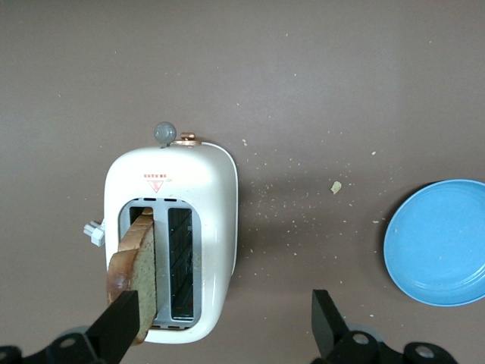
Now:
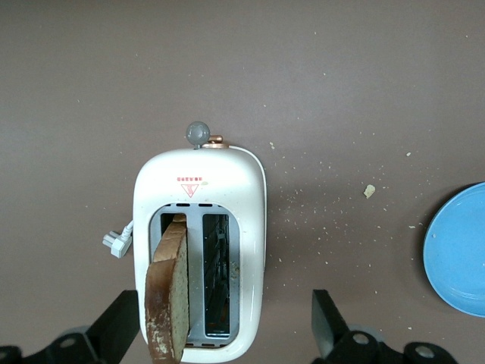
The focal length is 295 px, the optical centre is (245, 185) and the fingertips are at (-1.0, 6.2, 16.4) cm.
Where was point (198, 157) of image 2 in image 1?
[164, 155]
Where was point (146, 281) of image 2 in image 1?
[109, 269]
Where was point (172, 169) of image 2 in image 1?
[139, 166]
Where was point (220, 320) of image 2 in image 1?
[187, 305]
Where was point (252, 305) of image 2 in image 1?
[214, 292]
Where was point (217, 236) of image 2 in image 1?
[187, 228]
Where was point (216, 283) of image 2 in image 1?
[188, 272]
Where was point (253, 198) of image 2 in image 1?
[215, 194]
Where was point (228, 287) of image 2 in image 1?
[193, 275]
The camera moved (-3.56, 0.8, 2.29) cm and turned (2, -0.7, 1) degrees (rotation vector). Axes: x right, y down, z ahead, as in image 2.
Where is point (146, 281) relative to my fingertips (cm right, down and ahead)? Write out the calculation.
Match in image 1: (109, 269)
Lens distortion: small
With the camera's turn undone = (109, 269) rotated by (-2, 0.7, -1) degrees = (113, 282)
Disparity in x = 113 - 146 = -33 px
Pixels from centre = 113 - 245 = -132 px
Depth = (focal length * move right - pixels from centre * move ahead) / disparity = (295 * (-3.56) - (-132) * 2.29) / (-33) = (-1050.2 - (-302.28)) / (-33) = -747.92 / (-33) = 22.7 cm
Right of the camera = (x - centre x) * depth / focal length = (146 - 245) * 22.7 / 295 = -7.6 cm
Down from the camera = (y - centre y) * depth / focal length = (281 - 185) * 22.7 / 295 = 7.4 cm
From the fingertips = (right, down, depth) - fingertips = (-7.6, 7.4, 22.7) - (-1.0, 6.2, 16.4) = (-6.6, 1.2, 6.3) cm
Would closing now pinch that exact spot? no
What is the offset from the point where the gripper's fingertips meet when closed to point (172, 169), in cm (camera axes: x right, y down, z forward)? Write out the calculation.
Match in image 1: (139, 166)
Lens distortion: small
With the camera's turn undone = (139, 166) rotated by (-2, 0.7, -1) degrees = (143, 178)
Disparity in x = 143 - 172 = -29 px
Pixels from centre = 143 - 245 = -102 px
Depth = (focal length * move right - pixels from centre * move ahead) / disparity = (295 * (-3.56) - (-102) * 2.29) / (-29) = (-1050.2 - (-233.58)) / (-29) = -816.62 / (-29) = 28.2 cm
Right of the camera = (x - centre x) * depth / focal length = (172 - 245) * 28.2 / 295 = -7.0 cm
Down from the camera = (y - centre y) * depth / focal length = (169 - 185) * 28.2 / 295 = -1.5 cm
From the fingertips = (right, down, depth) - fingertips = (-7.0, -1.5, 28.2) - (-1.0, 6.2, 16.4) = (-6.0, -7.7, 11.8) cm
Would closing now pinch that exact spot? no
